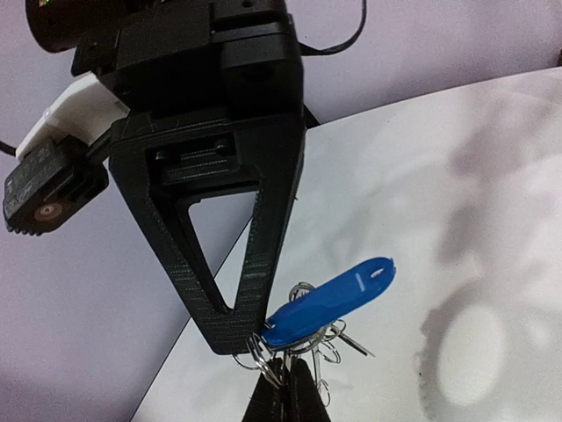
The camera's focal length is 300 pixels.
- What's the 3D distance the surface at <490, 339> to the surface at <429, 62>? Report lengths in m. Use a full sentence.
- The surface at <490, 339> and the surface at <429, 62> sit about 0.572 meters from each other.
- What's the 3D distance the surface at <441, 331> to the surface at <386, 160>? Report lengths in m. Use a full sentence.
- The surface at <441, 331> and the surface at <386, 160> sit about 0.336 meters from each other.
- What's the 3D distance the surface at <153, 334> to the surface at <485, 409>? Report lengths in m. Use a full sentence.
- The surface at <153, 334> and the surface at <485, 409> sit about 0.632 meters from each other.
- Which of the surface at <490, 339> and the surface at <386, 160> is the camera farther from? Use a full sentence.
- Comparing the surface at <490, 339> with the surface at <386, 160>, the object at greater depth is the surface at <386, 160>.
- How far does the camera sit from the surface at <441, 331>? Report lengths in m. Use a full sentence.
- Relative to the camera, the surface at <441, 331> sits at a depth of 0.273 meters.
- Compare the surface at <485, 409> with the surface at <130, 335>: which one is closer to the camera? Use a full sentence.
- Of the surface at <485, 409> and the surface at <130, 335>, the lower depth value goes to the surface at <485, 409>.
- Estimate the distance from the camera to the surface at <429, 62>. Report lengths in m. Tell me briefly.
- The scene depth at the surface at <429, 62> is 0.548 meters.
